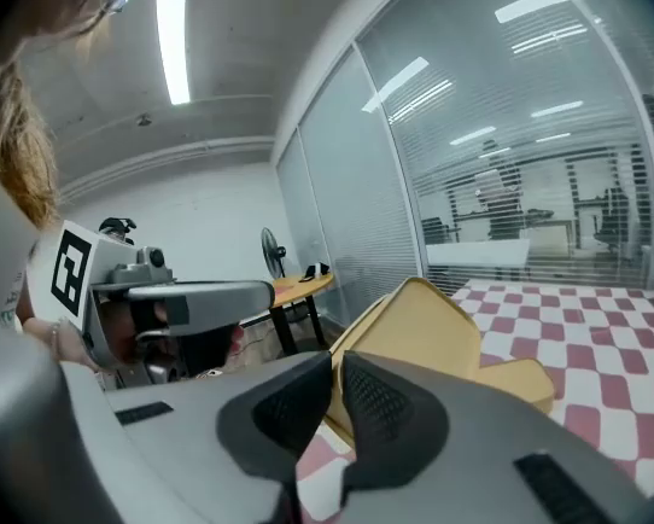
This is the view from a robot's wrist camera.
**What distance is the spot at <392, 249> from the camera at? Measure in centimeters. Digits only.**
111.4

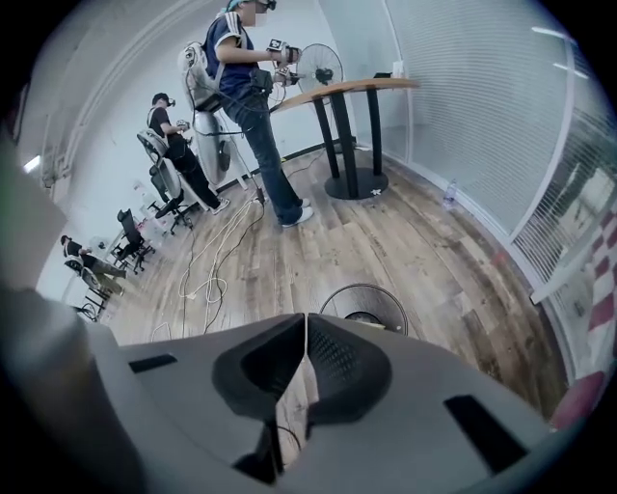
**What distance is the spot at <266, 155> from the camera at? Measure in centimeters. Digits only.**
69.6

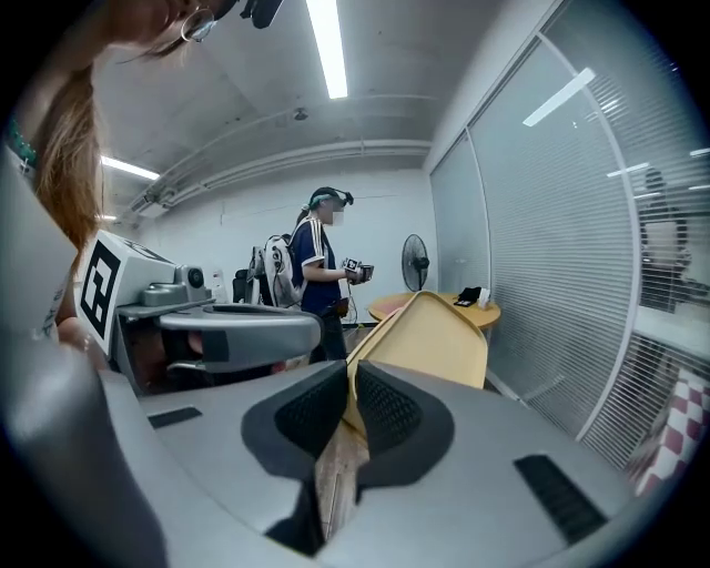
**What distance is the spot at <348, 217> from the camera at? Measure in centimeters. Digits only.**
258.0

